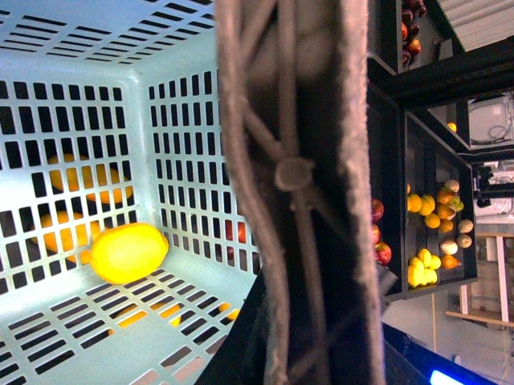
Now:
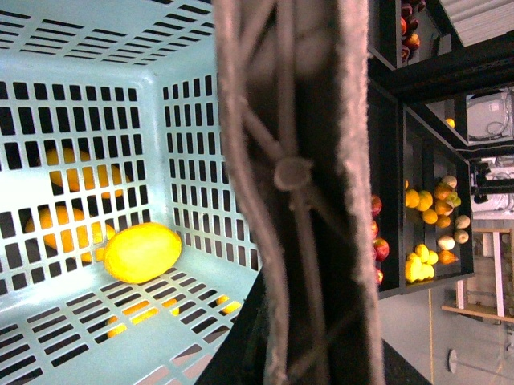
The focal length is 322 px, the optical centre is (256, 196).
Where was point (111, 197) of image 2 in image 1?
moved
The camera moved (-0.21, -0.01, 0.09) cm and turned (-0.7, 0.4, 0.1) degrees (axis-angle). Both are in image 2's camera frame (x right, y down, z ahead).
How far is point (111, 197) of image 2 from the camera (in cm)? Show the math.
Match in image 1: it moved, so can't triangulate
Estimated depth ≈ 31.8 cm
